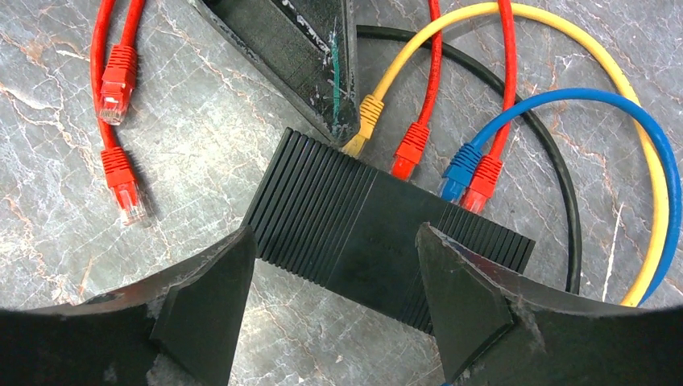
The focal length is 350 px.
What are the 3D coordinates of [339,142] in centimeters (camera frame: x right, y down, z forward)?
(0.0, -2.3, 15.3)

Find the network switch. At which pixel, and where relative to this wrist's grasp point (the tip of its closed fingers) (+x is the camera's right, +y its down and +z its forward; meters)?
(378, 232), offset (0.021, 0.003, 0.026)

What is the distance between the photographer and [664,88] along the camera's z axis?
21.5 centimetres

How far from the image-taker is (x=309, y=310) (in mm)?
196

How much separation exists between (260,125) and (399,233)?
9.9cm

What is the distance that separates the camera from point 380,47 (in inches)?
8.12

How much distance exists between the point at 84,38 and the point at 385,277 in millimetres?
215

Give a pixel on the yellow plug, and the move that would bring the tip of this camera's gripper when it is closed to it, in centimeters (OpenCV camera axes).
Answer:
(369,108), offset (1.7, -6.2, 3.7)

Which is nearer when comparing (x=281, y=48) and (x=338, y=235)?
(x=281, y=48)

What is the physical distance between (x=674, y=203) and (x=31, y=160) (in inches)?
14.17

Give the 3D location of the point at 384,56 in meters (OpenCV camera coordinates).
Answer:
(0.027, -0.082, 0.206)

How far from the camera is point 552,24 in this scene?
209mm

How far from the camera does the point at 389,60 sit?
20.6 cm

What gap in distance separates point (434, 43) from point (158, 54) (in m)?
0.159

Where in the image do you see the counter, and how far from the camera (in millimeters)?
(201, 145), 198 millimeters

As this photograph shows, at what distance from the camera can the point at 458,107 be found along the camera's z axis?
0.679ft

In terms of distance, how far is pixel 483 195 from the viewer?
0.186m

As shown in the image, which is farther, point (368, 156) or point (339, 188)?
point (368, 156)

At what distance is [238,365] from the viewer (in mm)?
192

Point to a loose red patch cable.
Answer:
(119,80)

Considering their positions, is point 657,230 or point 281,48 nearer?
point 281,48
